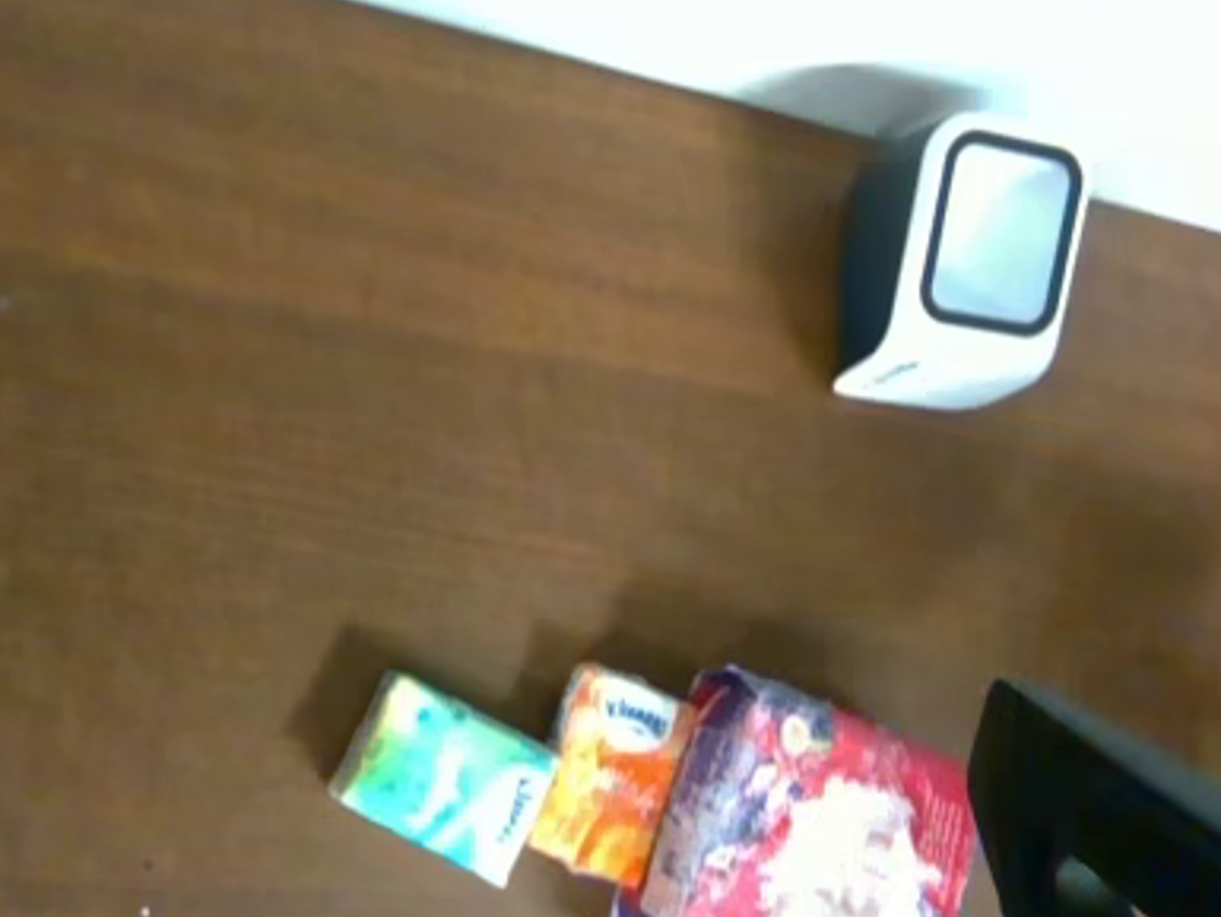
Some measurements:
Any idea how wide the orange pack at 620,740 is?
47 mm.
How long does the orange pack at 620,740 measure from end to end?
78 mm.
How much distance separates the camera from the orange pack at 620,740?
421 mm.
